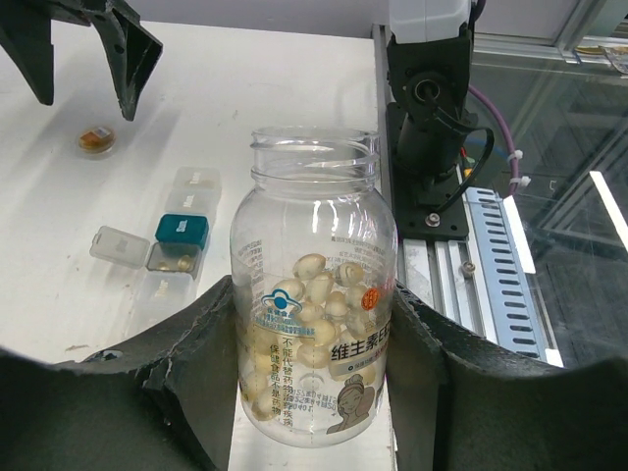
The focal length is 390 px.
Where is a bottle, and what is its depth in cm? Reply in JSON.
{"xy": [315, 231], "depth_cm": 9.7}
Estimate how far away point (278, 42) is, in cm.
54.7
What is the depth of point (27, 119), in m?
0.427
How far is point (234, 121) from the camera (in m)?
0.442
